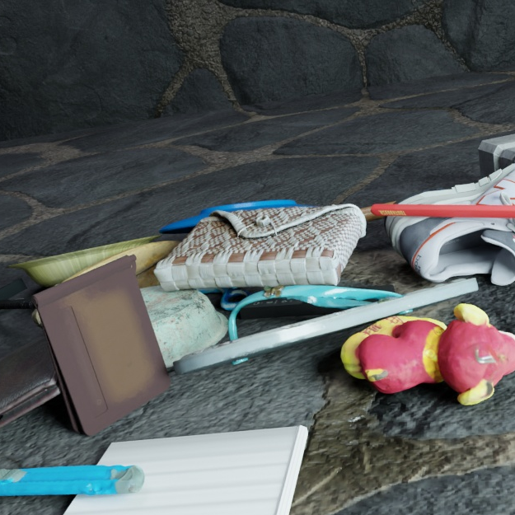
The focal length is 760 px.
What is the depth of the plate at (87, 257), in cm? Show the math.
Edge pixels: (10, 267), (157, 236)
Actual span across the line of sight ≈ 18.0 cm
Apparent span = √((157 − 10)² + (267 − 236)²) = 150 px
Distance from the camera = focal length × actual span ÷ apparent span = 760 × 18.0 ÷ 150 = 91.2 cm
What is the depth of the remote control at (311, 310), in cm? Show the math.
Edge pixels: (239, 318), (394, 287)
Actual span across the line of sight ≈ 15.3 cm
Apparent span = √((394 − 239)² + (318 − 287)²) = 158 px
Distance from the camera = focal length × actual span ÷ apparent span = 760 × 15.3 ÷ 158 = 73.6 cm
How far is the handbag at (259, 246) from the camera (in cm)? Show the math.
Edge pixels: (171, 250), (357, 243)
Actual span across the line of sight ≈ 18.1 cm
Apparent span = √((357 − 171)² + (250 − 243)²) = 186 px
Distance from the camera = focal length × actual span ÷ apparent span = 760 × 18.1 ÷ 186 = 74.0 cm
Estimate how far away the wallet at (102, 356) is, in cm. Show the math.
Edge pixels: (82, 274), (125, 416)
Actual span across the line of sight ≈ 11.4 cm
Apparent span = √((125 − 82)² + (416 − 274)²) = 148 px
Distance from the camera = focal length × actual span ÷ apparent span = 760 × 11.4 ÷ 148 = 58.5 cm
